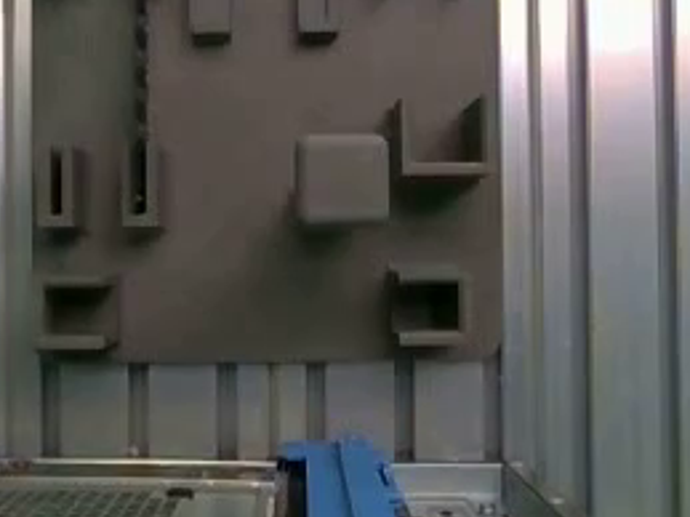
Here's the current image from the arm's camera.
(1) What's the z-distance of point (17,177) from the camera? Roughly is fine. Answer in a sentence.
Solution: The range from the camera to point (17,177) is 47 centimetres.
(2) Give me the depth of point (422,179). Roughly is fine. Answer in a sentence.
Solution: Point (422,179) lies at roughly 45 centimetres from the camera.
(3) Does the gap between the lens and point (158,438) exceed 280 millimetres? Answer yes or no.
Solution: yes
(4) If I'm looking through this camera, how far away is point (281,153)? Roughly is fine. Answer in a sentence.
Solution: Point (281,153) has a depth from the camera of 46 centimetres.
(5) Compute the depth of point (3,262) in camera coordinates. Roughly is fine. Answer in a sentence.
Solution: In this image, the depth of point (3,262) is roughly 46 centimetres.
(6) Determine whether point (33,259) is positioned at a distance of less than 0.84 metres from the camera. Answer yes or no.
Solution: yes
